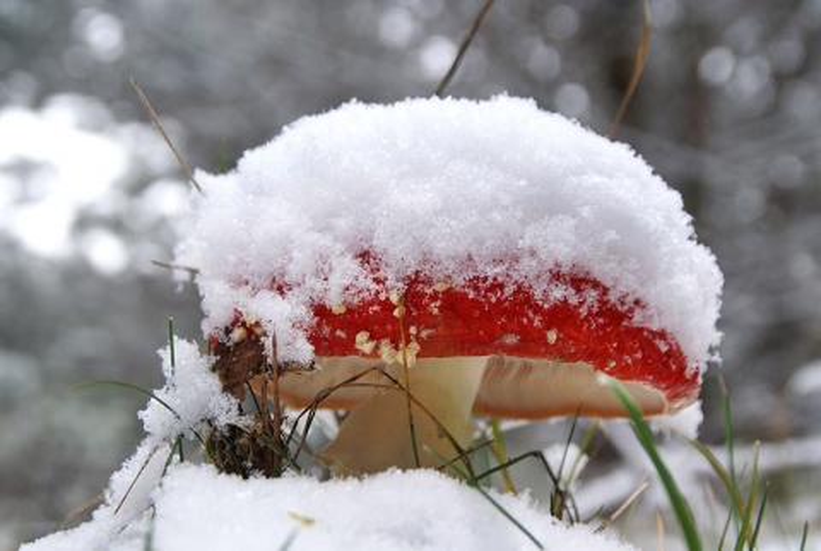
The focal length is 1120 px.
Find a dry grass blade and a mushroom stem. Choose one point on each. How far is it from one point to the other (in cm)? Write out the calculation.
Dry grass blade: at (385, 389), depth ≈ 24.6 cm
Mushroom stem: at (390, 420), depth ≈ 24.7 cm
Gap across the image ≈ 0.7 cm
Depth gap = 24.7 − 24.6 = 0.1 cm
Distance = √(gap across the image² + depth gap²) = √(0.7² + 0.1²) = 0.7 cm
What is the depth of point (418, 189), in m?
0.21
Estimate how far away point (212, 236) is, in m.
0.23
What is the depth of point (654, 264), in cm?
21.6
